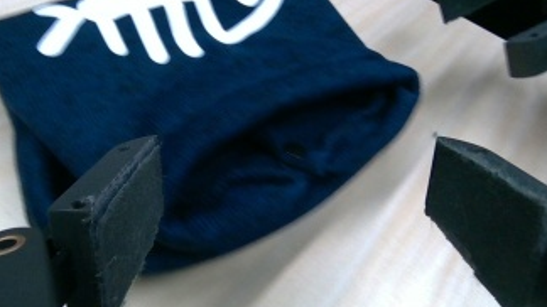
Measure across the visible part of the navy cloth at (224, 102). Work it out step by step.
Actual size ≈ 18.5 cm
Edges: (18, 163), (380, 56)
Size in pixels = √((380 − 18)² + (163 − 56)²) = 377 px
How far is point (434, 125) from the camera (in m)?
0.259
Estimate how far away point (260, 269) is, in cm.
17.2
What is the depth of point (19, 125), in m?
0.161
